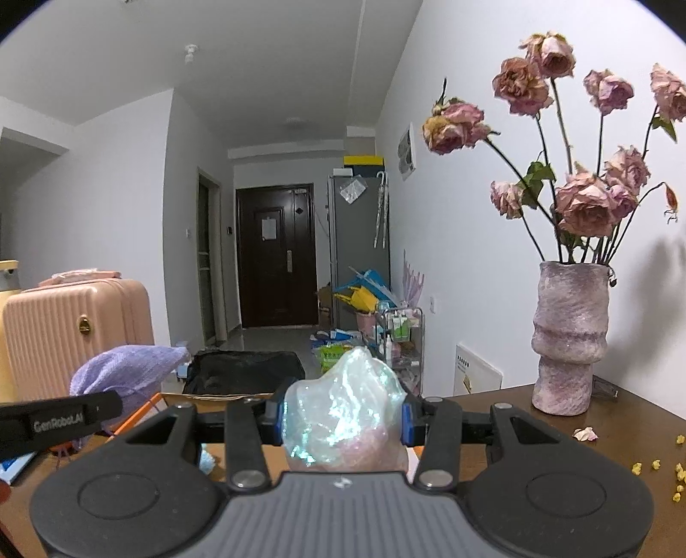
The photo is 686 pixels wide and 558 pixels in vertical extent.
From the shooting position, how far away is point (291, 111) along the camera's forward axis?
3117 mm

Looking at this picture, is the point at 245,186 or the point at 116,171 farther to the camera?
the point at 245,186

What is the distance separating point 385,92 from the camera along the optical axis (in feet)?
8.12

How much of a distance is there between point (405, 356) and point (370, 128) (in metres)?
2.76

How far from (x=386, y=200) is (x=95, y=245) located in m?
2.83

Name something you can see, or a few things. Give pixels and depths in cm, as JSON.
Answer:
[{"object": "iridescent bag", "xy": [343, 412], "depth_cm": 10.5}]

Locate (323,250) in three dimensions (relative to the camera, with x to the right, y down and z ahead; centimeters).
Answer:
(-30.2, -88.7, 469.7)

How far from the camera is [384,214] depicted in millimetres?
2908

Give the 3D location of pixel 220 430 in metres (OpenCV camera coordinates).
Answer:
(-0.038, 0.037, 0.088)

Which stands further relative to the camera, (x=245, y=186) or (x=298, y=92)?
(x=245, y=186)

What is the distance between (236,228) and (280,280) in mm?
1054

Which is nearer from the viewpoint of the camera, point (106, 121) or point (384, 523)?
point (384, 523)

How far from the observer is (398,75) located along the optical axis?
2024 millimetres

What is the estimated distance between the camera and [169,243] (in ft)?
8.24

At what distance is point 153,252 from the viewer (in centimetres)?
236.3

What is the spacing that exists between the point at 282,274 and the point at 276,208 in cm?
99.9

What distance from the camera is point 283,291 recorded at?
4.75m

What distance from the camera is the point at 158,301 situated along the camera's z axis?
96.00 inches
